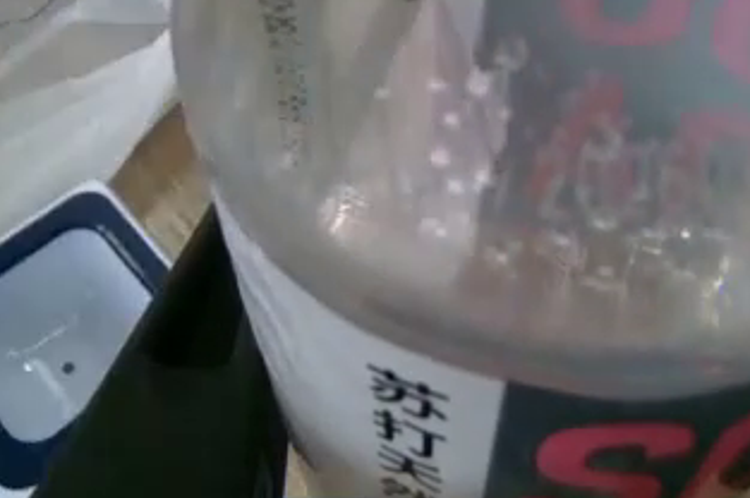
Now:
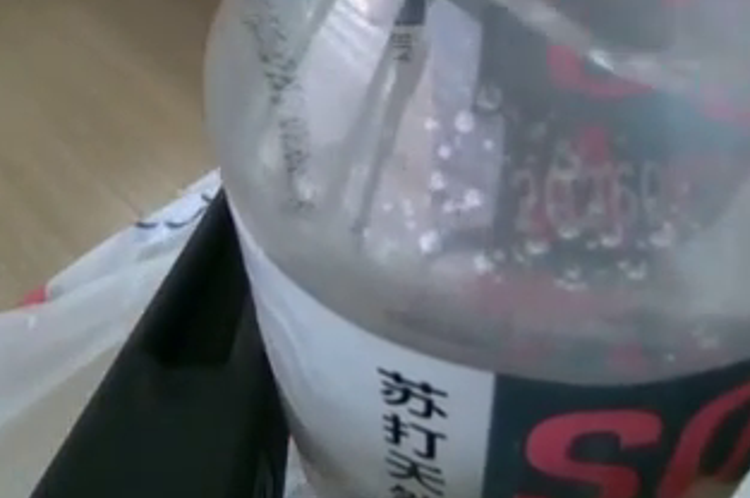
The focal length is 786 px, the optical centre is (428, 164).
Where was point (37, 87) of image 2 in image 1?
out of view
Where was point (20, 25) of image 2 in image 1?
out of view
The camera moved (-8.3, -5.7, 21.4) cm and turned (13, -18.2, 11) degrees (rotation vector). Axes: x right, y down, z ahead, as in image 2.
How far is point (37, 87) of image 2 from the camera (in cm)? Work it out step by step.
In image 1: out of view, so can't triangulate
Depth ≈ 49.7 cm
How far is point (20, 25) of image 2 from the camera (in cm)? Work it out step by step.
In image 1: out of view, so can't triangulate
Depth ≈ 55.4 cm
